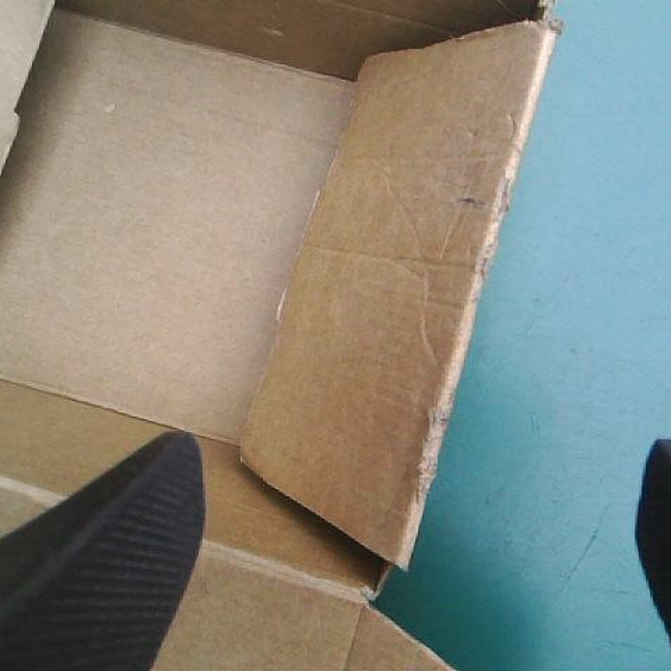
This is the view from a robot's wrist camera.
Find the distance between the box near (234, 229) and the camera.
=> I'd say 310 millimetres.
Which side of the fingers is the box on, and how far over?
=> About 82 millimetres left, I think.
